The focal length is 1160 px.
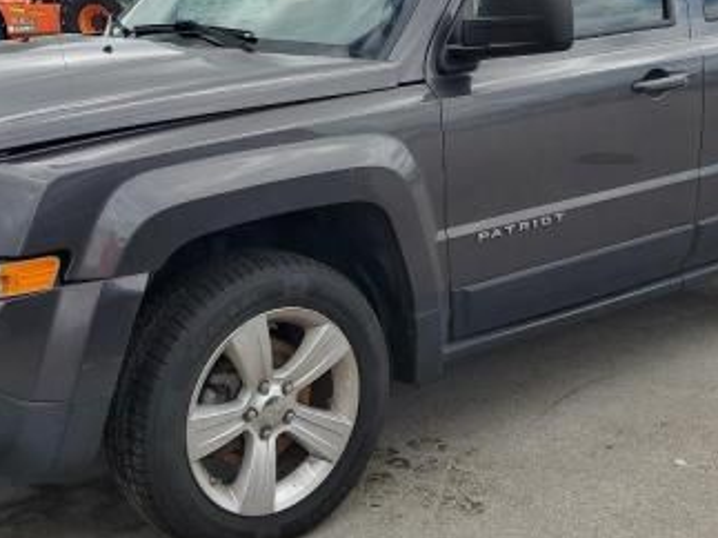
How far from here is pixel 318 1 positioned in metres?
3.67

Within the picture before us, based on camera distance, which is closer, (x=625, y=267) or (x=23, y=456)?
(x=23, y=456)

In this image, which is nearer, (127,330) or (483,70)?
(127,330)

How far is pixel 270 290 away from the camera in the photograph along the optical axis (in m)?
3.06

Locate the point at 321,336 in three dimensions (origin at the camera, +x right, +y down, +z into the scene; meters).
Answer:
(-0.10, 0.19, 3.21)

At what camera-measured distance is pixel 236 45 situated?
3.64m

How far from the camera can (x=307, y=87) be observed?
3.18m

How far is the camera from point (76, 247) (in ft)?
9.00

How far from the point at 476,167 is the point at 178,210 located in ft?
3.40

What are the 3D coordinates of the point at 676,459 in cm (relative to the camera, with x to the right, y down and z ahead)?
(103, 62, 383)

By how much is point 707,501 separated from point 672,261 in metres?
1.04

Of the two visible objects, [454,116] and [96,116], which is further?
[454,116]

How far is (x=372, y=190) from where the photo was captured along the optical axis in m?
3.22

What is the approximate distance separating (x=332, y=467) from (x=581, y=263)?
1.15 metres

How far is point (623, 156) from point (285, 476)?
5.19 ft

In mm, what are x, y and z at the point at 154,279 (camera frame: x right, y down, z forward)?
(-540, 25, 3063)

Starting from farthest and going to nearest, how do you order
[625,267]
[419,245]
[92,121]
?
1. [625,267]
2. [419,245]
3. [92,121]

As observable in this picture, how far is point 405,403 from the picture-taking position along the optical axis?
4350 millimetres

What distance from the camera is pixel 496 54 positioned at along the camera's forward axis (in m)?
3.36

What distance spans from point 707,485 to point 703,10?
5.67 feet

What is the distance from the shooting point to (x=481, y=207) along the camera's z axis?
11.6 ft

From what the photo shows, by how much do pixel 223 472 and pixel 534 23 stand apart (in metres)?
1.53

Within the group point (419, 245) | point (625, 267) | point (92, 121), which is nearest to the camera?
point (92, 121)
